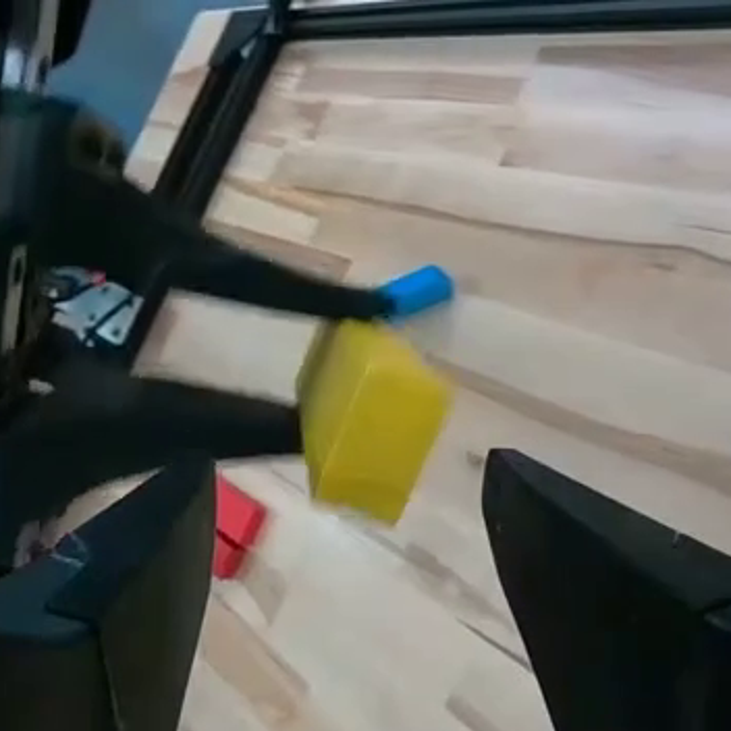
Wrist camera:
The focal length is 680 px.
Estimate how far from the lens the red block at pixel [244, 511] is. Use centimetres. A rough figure will do. Spell it out. forty-eight centimetres
Where's the red block at pixel [244, 511] relative to the claw, left or right? left
Based on the wrist camera, what up or down move of the end effector aligns it with the red block at pixel [244, 511]? Use centimetres. A rough figure will do. Spell it out. twenty-one centimetres down
